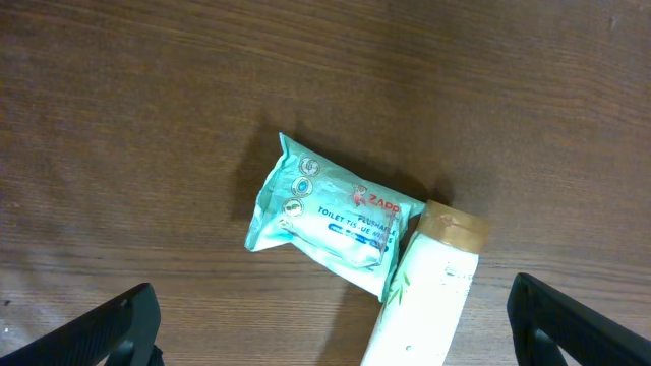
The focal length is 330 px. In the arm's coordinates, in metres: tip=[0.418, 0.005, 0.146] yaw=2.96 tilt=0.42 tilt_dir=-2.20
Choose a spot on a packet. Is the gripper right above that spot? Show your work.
Packet: at (327, 211)
Going straight down, the gripper lands at: (287, 221)
Error right in the picture ≈ 0.026 m
Error up in the picture ≈ 0.006 m
Picture right, in the arm's axes = (cos(yaw), sin(yaw)) = (cos(2.96), sin(2.96)) = (-0.984, 0.181)
Picture up, in the arm's axes = (-sin(yaw), cos(yaw)) = (-0.181, -0.984)
Move = error right × picture right + error up × picture up = 0.026 × (-0.984, 0.181) + 0.006 × (-0.181, -0.984) = (-0.027, -0.001) m
Target = tip + move = (0.418, 0.005) + (-0.027, -0.001) = (0.391, 0.004) m
Length of the move = √((-0.027)² + (-0.001)²) = 0.027 m
Lined up (within 0.02 m)? 0.027 ≥ 0.02, so no
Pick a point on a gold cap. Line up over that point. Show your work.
Gold cap: at (462, 230)
Going straight down, the gripper lands at: (287, 221)
Error right in the picture ≈ 0.121 m
Error up in the picture ≈ -0.008 m
Picture right, in the arm's axes = (cos(yaw), sin(yaw)) = (cos(2.96), sin(2.96)) = (-0.984, 0.181)
Picture up, in the arm's axes = (-sin(yaw), cos(yaw)) = (-0.181, -0.984)
Move = error right × picture right + error up × picture up = 0.121 × (-0.984, 0.181) + (-0.008) × (-0.181, -0.984) = (-0.118, 0.030) m
Target = tip + move = (0.418, 0.005) + (-0.118, 0.030) = (0.300, 0.035) m
Length of the move = √((-0.118)² + 0.030²) = 0.122 m
Lined up before moving (within 0.02 m)? 0.122 ≥ 0.02, so no
